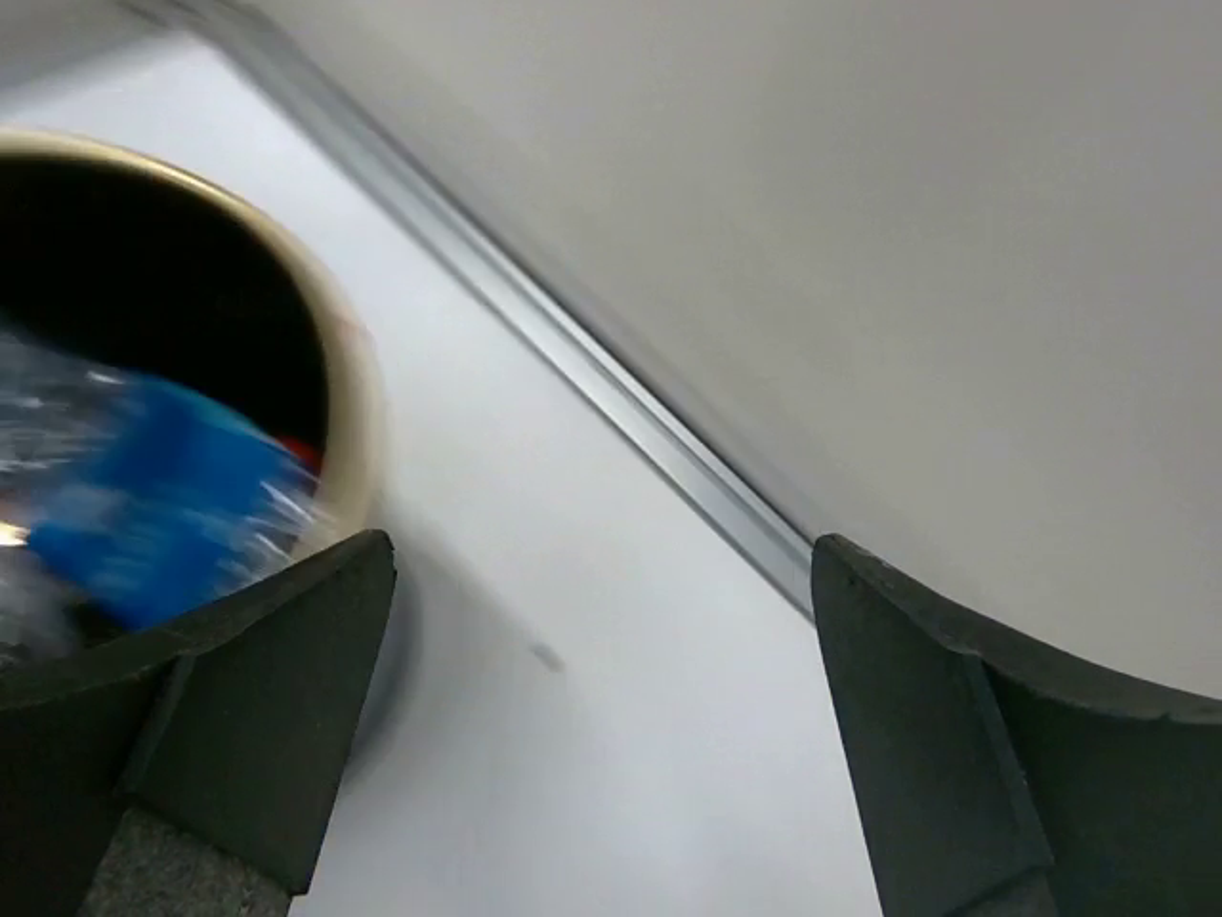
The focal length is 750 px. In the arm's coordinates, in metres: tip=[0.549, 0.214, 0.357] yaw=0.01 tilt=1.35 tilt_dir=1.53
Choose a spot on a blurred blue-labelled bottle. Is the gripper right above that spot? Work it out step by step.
Blurred blue-labelled bottle: at (163, 501)
Spot straight below the gripper: (478, 738)
Error right in the picture ≈ -0.131 m
Error up in the picture ≈ 0.054 m
Picture right, in the arm's axes = (cos(yaw), sin(yaw)) = (cos(0.01), sin(0.01)) = (1.000, 0.010)
Picture up, in the arm's axes = (-sin(yaw), cos(yaw)) = (-0.010, 1.000)
Move = error right × picture right + error up × picture up = -0.131 × (1.000, 0.010) + 0.054 × (-0.010, 1.000) = (-0.132, 0.053) m
Goal = tip + move = (0.549, 0.214) + (-0.132, 0.053) = (0.417, 0.267) m
Length of the move = √((-0.132)² + 0.053²) = 0.142 m
Lined up (within 0.02 m)? 0.142 ≥ 0.02, so no
